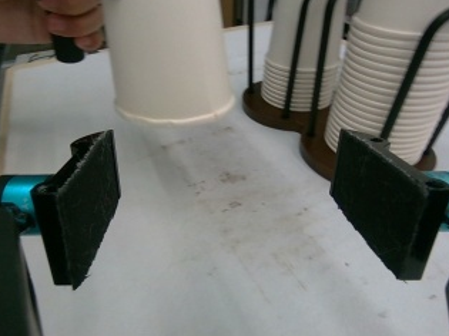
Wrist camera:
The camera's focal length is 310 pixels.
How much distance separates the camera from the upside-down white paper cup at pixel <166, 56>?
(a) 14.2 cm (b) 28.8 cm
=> (a) 14.2 cm
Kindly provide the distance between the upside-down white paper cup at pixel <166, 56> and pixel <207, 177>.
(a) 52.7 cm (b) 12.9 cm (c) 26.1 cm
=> (b) 12.9 cm
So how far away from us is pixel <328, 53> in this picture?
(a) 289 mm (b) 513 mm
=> (a) 289 mm
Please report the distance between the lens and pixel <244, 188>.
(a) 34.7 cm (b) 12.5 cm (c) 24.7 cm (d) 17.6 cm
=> (c) 24.7 cm
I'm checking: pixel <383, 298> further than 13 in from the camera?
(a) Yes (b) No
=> (b) No
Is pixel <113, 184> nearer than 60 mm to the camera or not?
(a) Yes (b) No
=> (b) No
